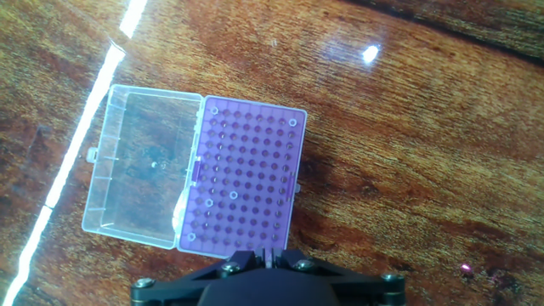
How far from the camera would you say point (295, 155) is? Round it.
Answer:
30 centimetres
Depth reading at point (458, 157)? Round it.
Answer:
34 centimetres
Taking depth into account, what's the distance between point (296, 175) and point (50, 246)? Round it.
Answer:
23 centimetres
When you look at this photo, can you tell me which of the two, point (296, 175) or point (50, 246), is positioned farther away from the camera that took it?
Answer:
Point (50, 246)
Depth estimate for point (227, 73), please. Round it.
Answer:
35 centimetres
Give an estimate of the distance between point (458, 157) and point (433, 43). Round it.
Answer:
10 centimetres
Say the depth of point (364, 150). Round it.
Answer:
34 centimetres
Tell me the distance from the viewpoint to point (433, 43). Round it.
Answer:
35 centimetres
